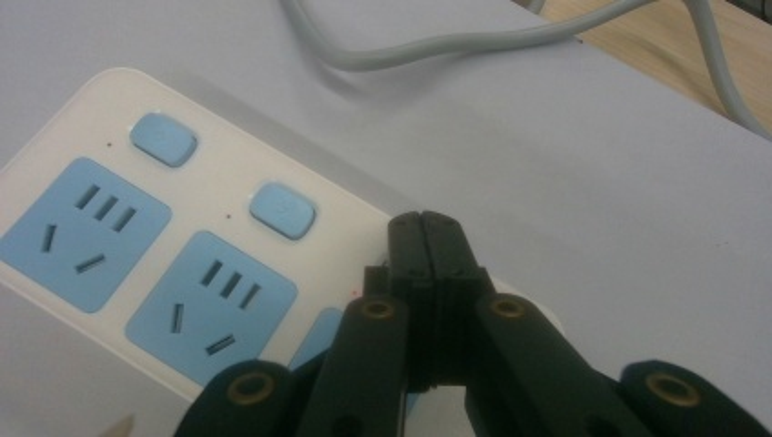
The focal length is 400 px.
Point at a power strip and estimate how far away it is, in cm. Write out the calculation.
Position in the image: (188, 246)
Endpoints: (109, 350), (243, 133)
Size in the image = sqrt((243 - 109)**2 + (350 - 133)**2) = 255 px
Physical size ~ 6.9 cm
Distance = focal length * physical size / size in the image = 400 * 6.9 / 255 = 10.8 cm
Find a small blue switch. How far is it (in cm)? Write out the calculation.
Position in the image: (162, 137)
Endpoints: (136, 122), (189, 154)
Size in the image = sqrt((189 - 136)**2 + (154 - 122)**2) = 62 px
Physical size ~ 1.9 cm
Distance = focal length * physical size / size in the image = 400 * 1.9 / 62 = 12.3 cm
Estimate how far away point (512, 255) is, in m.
0.150
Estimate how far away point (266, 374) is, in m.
0.059
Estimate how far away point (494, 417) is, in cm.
6.4
